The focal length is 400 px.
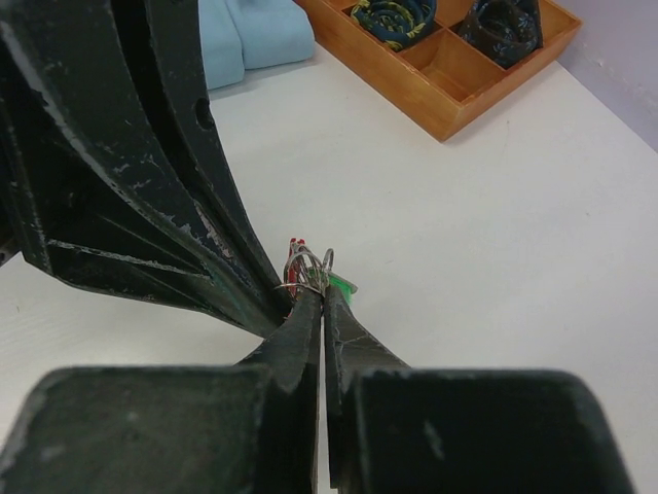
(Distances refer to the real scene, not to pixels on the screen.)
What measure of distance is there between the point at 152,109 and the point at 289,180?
10.59 inches

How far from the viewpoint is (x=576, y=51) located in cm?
51.2

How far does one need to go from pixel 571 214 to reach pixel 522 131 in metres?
0.112

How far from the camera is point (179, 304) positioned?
14.4cm

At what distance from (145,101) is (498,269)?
1.072 ft

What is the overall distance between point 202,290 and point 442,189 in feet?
0.993

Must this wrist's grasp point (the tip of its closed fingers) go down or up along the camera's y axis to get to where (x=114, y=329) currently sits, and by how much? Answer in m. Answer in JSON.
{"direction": "down", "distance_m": 0.041}

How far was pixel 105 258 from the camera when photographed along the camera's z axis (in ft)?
0.420

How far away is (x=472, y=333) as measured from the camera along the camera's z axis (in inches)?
12.60

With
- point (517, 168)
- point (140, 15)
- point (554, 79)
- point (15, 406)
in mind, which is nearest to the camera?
point (140, 15)

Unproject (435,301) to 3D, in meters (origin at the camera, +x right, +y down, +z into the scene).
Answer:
(0.087, 0.043, 0.329)

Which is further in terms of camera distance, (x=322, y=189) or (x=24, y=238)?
(x=322, y=189)

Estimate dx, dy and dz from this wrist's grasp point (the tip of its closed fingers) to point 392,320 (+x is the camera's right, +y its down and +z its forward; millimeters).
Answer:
(52, 40, 166)

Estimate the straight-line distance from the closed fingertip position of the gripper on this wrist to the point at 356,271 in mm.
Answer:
183

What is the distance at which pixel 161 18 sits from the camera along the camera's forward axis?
3.47 inches

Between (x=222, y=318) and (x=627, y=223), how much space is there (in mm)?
429

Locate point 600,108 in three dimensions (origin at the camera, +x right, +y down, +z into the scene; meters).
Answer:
(0.333, -0.171, 0.486)

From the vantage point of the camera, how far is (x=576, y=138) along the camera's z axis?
453 millimetres

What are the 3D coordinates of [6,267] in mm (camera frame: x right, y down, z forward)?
(-236, 14, 291)

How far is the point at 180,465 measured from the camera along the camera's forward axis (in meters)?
0.030

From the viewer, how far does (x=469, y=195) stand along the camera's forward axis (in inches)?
15.33

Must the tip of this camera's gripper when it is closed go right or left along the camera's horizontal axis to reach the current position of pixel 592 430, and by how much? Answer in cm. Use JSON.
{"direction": "right", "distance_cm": 2.3}

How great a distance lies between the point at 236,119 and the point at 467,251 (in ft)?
0.823

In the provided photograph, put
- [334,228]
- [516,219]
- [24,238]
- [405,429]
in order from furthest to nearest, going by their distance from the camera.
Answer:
[516,219]
[334,228]
[24,238]
[405,429]

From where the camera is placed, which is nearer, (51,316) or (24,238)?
(24,238)

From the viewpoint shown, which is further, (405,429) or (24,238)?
(24,238)

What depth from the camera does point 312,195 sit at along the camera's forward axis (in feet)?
1.185
